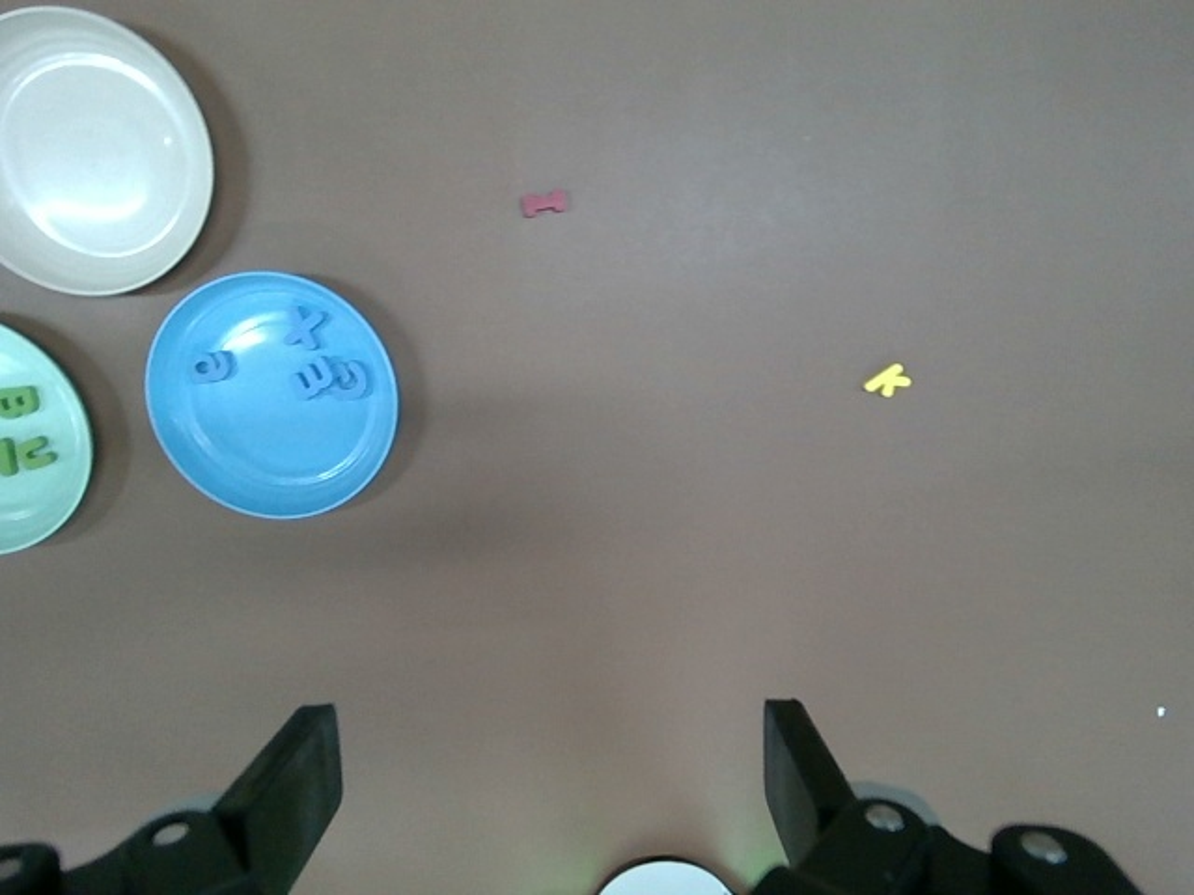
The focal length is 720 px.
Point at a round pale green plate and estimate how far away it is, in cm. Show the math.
Location: (43, 418)
Opposite edges: (46, 355), (46, 537)
Size in the image = 537 - 355 = 182 px
Physical size ≈ 15.1 cm
Distance = focal length · physical size / size in the image = 720 · 15.1 / 182 = 59.7 cm
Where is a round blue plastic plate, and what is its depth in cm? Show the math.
Location: (271, 386)
Opposite edges: (146, 395), (398, 395)
Size in the image = 398 - 146 = 252 px
Physical size ≈ 19.8 cm
Distance = focal length · physical size / size in the image = 720 · 19.8 / 252 = 56.6 cm
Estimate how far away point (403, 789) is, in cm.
67.7
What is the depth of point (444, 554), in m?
0.626
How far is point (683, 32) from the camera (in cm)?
53.8
